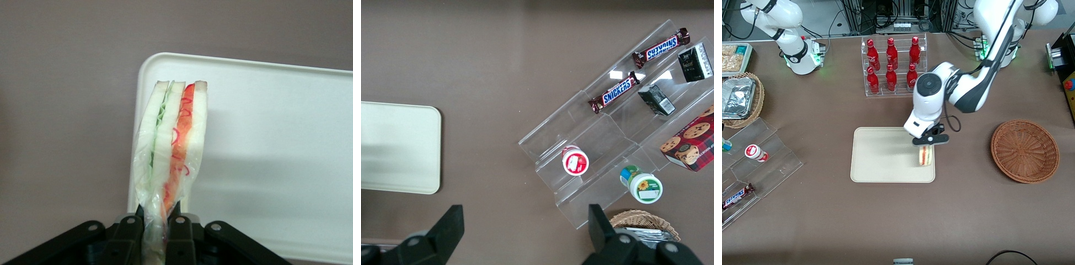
- For my depth test, please say which of the spot at x=24, y=214 and the sandwich @ x=171, y=149 is the farther object.
- Looking at the spot at x=24, y=214 and the sandwich @ x=171, y=149, the one further back is the spot at x=24, y=214.
- Depth of the spot at x=93, y=82 from the viewer?
- Seen from the camera, the spot at x=93, y=82 lies at a depth of 30 centimetres.
- Which is at less depth: the spot at x=247, y=196 or the spot at x=160, y=148?
- Of the spot at x=247, y=196 and the spot at x=160, y=148, the one in front from the camera's view is the spot at x=160, y=148.
- does the camera sit more than 10 centimetres from the spot at x=18, y=80
Answer yes or no.
- yes
